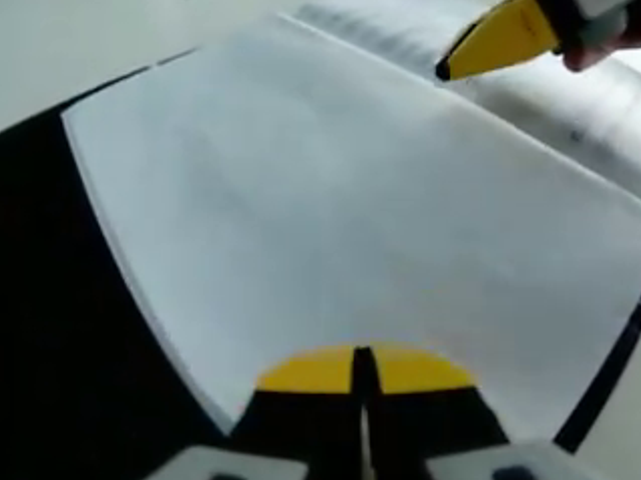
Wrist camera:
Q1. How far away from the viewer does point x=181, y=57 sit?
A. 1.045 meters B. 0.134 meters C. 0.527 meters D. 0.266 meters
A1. D. 0.266 meters

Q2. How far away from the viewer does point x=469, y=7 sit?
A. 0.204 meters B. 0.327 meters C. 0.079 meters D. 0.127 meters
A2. B. 0.327 meters

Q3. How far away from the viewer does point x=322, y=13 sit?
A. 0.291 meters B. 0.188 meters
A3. A. 0.291 meters

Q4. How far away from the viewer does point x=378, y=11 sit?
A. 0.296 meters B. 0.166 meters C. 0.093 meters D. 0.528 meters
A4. A. 0.296 meters

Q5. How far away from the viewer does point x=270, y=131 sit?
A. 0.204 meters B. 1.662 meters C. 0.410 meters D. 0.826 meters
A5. A. 0.204 meters

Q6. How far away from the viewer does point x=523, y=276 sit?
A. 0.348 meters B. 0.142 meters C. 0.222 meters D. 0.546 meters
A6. B. 0.142 meters

